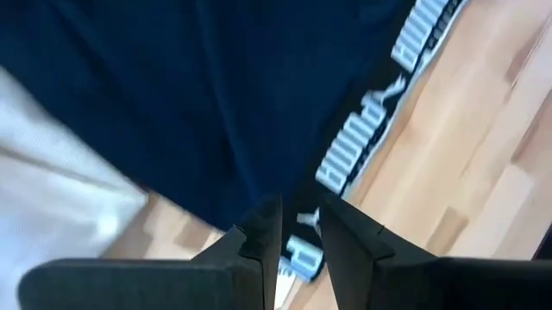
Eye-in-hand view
Prompt: Quick sanity check: point (499, 151) more than 47 cm out from the camera? Answer yes or no.
Response: no

Prompt: Of point (486, 154) and point (400, 15), is the latter farther from the camera? Answer yes or no.
Response: no

Prompt: If I drew a straight line from point (486, 154) to point (400, 15), how long would it be, in centimetres?
Response: ~15.6 cm

